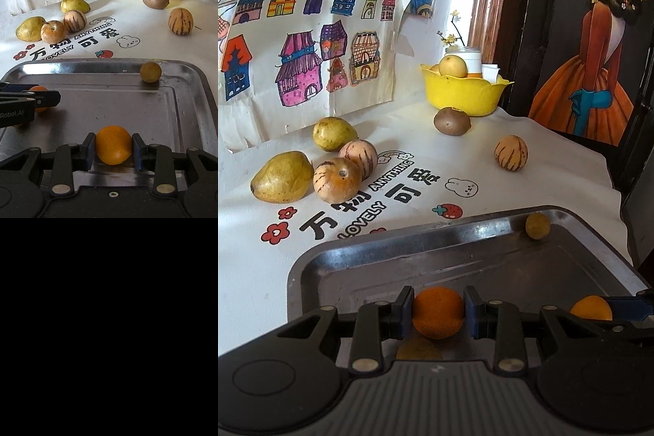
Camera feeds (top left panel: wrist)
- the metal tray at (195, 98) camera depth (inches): 8.0
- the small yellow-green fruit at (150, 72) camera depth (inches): 8.7
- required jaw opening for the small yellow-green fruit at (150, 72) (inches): 1.1
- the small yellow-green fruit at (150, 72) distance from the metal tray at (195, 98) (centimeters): 6.5
